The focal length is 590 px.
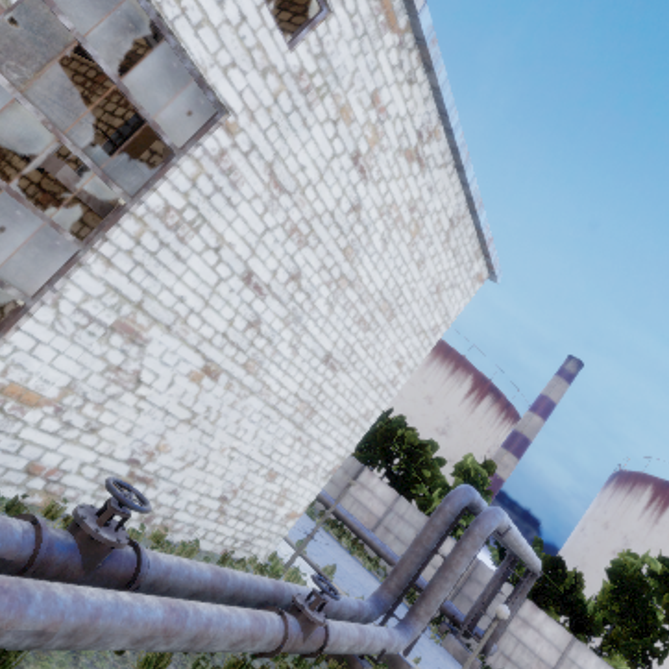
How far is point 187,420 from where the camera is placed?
487 inches

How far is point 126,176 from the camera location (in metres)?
11.4

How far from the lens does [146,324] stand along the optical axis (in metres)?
10.6

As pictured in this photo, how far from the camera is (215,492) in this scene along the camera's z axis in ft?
46.3

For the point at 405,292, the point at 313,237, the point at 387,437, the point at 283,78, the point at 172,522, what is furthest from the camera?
the point at 387,437

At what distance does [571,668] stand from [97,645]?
27.8m

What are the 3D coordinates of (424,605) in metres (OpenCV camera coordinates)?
(2.41, 7.05, 15.36)

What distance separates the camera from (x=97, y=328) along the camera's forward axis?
9.98 m

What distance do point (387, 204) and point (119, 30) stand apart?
24.4ft

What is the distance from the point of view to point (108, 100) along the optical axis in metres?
13.0

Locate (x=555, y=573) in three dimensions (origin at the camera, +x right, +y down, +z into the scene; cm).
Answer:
(1231, 1321, 3160)

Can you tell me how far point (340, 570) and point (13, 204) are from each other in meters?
18.5

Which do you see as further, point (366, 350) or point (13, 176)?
point (366, 350)

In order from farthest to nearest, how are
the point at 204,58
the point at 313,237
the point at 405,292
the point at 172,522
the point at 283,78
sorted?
the point at 405,292, the point at 172,522, the point at 313,237, the point at 283,78, the point at 204,58

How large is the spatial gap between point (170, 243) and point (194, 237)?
1.43ft

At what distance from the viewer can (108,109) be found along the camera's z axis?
41.9 ft

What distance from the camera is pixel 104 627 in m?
6.44

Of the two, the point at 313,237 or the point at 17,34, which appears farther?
the point at 17,34

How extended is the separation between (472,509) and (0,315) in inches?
513

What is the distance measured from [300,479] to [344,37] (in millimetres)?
11006

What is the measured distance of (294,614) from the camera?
10254mm

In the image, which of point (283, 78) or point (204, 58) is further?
point (283, 78)

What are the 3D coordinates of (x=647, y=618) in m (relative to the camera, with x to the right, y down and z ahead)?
(15.59, 14.06, 27.81)
